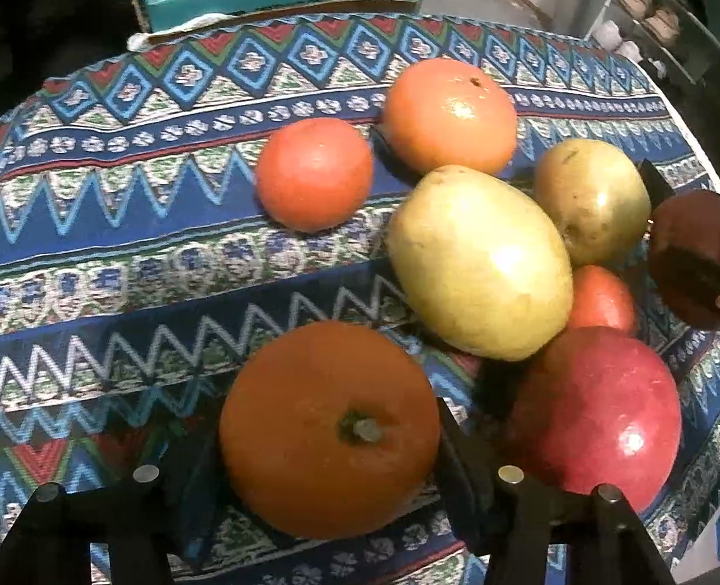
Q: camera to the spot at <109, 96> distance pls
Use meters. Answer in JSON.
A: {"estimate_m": 0.145}
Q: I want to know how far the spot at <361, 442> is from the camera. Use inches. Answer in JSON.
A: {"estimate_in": 3.0}
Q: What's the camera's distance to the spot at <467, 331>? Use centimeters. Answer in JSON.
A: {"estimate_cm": 11.0}
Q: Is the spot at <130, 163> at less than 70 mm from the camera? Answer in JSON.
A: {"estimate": false}
